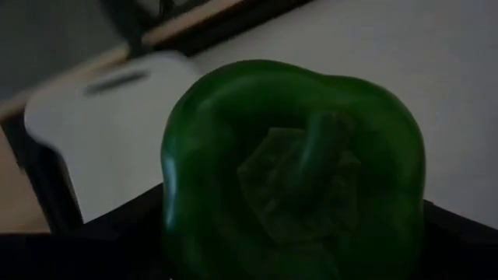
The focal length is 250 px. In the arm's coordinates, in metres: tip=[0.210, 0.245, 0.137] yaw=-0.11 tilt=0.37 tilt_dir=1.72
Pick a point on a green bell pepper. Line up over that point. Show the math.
Green bell pepper: at (292, 179)
Where the gripper would land: (274, 186)
Error right in the image ≈ 0.005 m
Error up in the image ≈ 0.011 m
Image right, in the arm's axes = (cos(yaw), sin(yaw)) = (cos(-0.11), sin(-0.11)) = (0.994, -0.110)
Image up, in the arm's axes = (-sin(yaw), cos(yaw)) = (0.110, 0.994)
Move = error right × image right + error up × image up = 0.005 × (0.994, -0.110) + 0.011 × (0.110, 0.994) = (0.006, 0.010) m
Target = tip + move = (0.210, 0.245) + (0.006, 0.010) = (0.216, 0.255) m
Distance to move = √(0.006² + 0.010²) = 0.012 m
Lined up already (within 0.02 m)? 0.012 < 0.02, so yes
